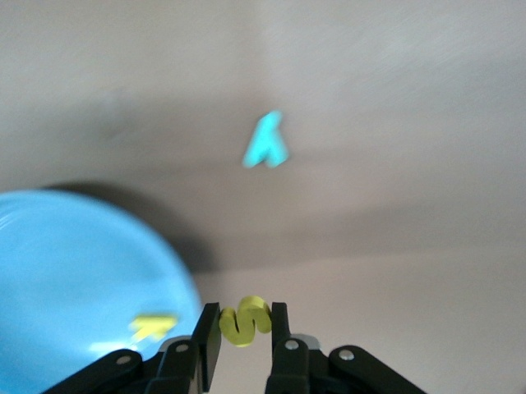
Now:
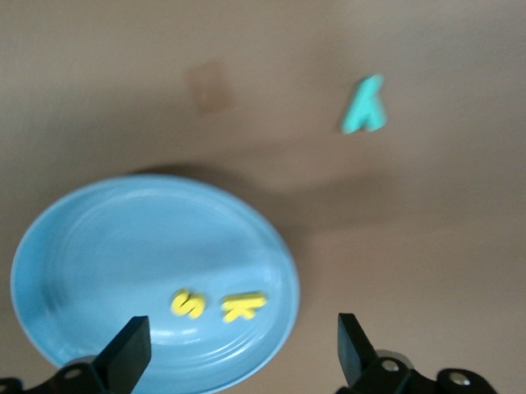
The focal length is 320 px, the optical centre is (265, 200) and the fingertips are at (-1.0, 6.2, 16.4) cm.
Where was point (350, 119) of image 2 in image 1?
[248, 152]
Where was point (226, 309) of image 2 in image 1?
[136, 326]
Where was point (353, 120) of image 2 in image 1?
[252, 153]
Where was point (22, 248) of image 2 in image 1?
out of view
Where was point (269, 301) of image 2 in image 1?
[179, 322]
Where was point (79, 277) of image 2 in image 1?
out of view
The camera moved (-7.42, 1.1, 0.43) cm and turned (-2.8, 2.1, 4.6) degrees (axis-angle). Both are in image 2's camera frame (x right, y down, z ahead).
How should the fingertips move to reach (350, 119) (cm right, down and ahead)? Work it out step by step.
In image 1: (248, 152)
Lens distortion: small
With the camera's turn undone = (248, 152) rotated by (2.8, -2.1, -4.6) degrees = (232, 138)
Disparity in x = 232 - 350 = -118 px
Pixels from centre = 232 - 265 = -33 px
Depth = (focal length * move right - pixels from centre * move ahead) / disparity = (320 * (-7.42) - (-33) * 0.43) / (-118) = (-2374.4 - (-14.19)) / (-118) = -2360.21 / (-118) = 20.0 cm
Right of the camera = (x - centre x) * depth / focal length = (350 - 265) * 20.0 / 320 = 5.3 cm
Down from the camera = (y - centre y) * depth / focal length = (119 - 200) * 20.0 / 320 = -5.1 cm
From the fingertips = (right, down, depth) - fingertips = (5.3, -5.1, 20.0) - (-1.0, 6.2, 16.4) = (6.3, -11.3, 3.6) cm
Between the fingers? no
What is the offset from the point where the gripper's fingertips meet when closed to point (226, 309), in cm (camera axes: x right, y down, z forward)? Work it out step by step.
In image 1: (136, 326)
Lens distortion: small
With the camera's turn undone = (136, 326) rotated by (2.8, -2.1, -4.6) degrees = (135, 320)
Disparity in x = 135 - 226 = -91 px
Pixels from centre = 135 - 265 = -130 px
Depth = (focal length * move right - pixels from centre * move ahead) / disparity = (320 * (-7.42) - (-130) * 0.43) / (-91) = (-2374.4 - (-55.9)) / (-91) = -2318.5 / (-91) = 25.5 cm
Right of the camera = (x - centre x) * depth / focal length = (226 - 265) * 25.5 / 320 = -3.1 cm
Down from the camera = (y - centre y) * depth / focal length = (309 - 200) * 25.5 / 320 = 8.7 cm
From the fingertips = (right, down, depth) - fingertips = (-3.1, 8.7, 25.5) - (-1.0, 6.2, 16.4) = (-2.1, 2.5, 9.1) cm
Between the fingers? no
